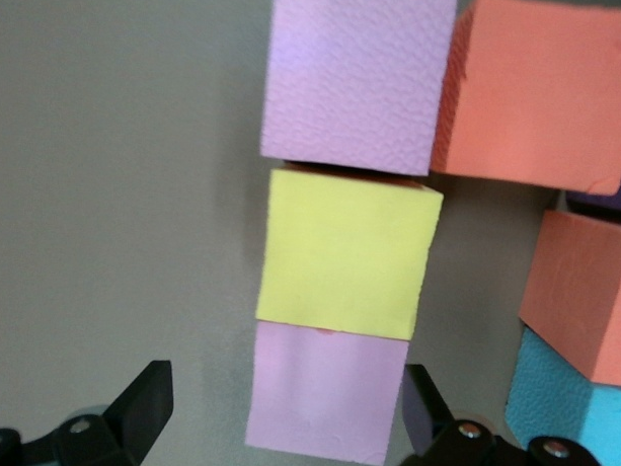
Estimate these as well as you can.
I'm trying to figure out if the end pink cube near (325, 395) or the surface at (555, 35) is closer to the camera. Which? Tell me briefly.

The surface at (555, 35) is nearer.

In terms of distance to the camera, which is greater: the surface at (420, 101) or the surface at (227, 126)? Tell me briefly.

The surface at (227, 126) sits farther back.

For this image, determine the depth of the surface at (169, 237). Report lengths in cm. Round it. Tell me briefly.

Its depth is about 22 cm.

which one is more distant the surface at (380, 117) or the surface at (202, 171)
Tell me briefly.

My answer is the surface at (202, 171).

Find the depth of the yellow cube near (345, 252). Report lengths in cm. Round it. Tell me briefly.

The yellow cube near (345, 252) sits about 15 cm away.

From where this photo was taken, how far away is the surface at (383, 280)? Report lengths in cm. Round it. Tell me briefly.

About 15 cm.

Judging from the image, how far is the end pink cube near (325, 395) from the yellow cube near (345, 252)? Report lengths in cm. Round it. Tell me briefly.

About 6 cm apart.

